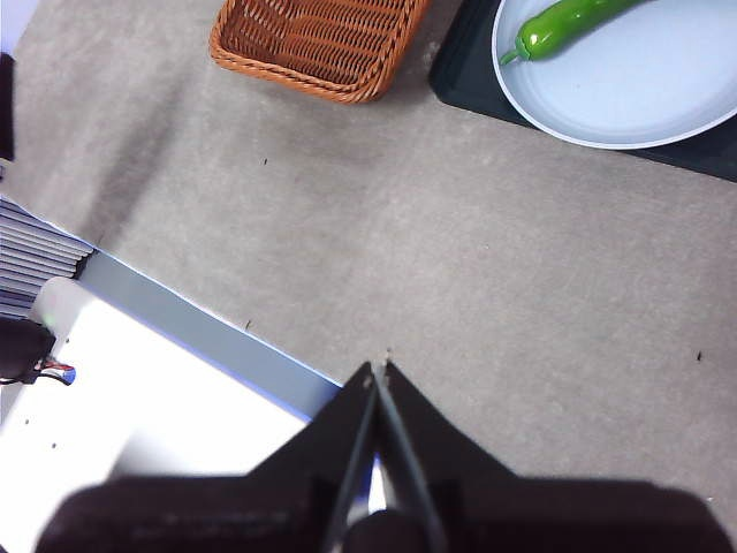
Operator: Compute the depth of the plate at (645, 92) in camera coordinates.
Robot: about 37 centimeters
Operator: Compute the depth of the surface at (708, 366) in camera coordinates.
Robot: about 33 centimeters
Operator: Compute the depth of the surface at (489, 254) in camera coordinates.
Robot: about 40 centimeters
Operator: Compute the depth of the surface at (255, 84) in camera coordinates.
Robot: about 53 centimeters
